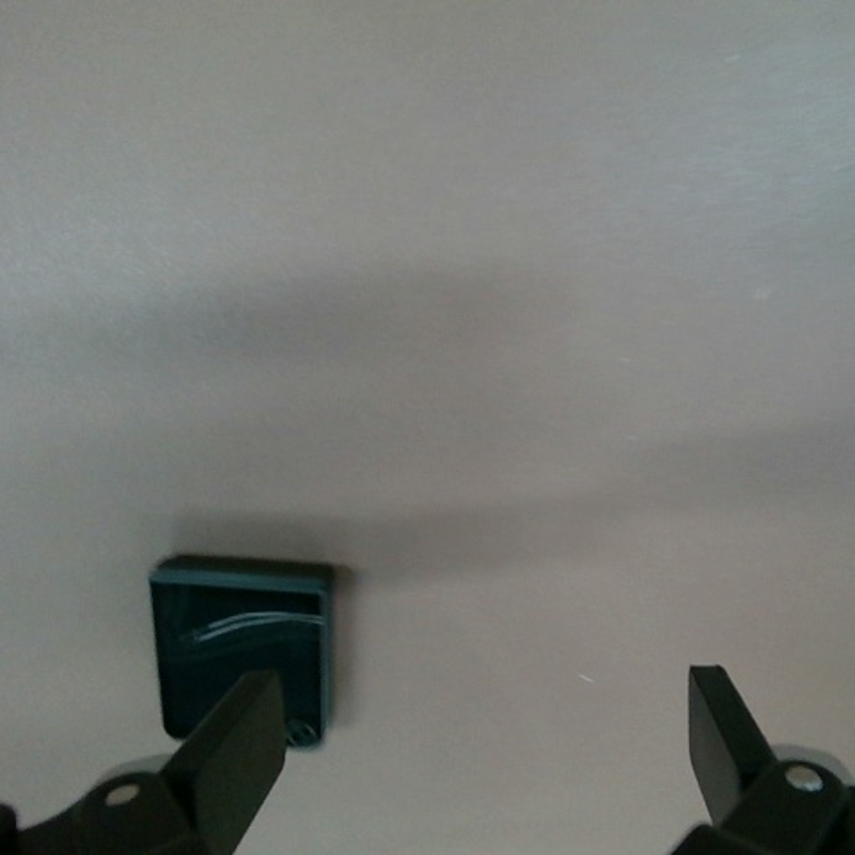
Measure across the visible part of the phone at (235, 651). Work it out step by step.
Real size ~ 7.3 cm
Edges: (156, 650), (331, 653)
Size in the image = sqrt((331 - 156)**2 + (653 - 650)**2) = 175 px
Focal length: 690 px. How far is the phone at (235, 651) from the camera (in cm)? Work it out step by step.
Distance = focal length * real size / size in the image = 690 * 7.3 / 175 = 28.8 cm
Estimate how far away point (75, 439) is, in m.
0.28
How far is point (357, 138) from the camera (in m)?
0.25
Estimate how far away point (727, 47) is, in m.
0.24
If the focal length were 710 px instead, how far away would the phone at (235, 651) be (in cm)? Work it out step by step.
Distance = focal length * real size / size in the image = 710 * 7.3 / 175 = 29.6 cm
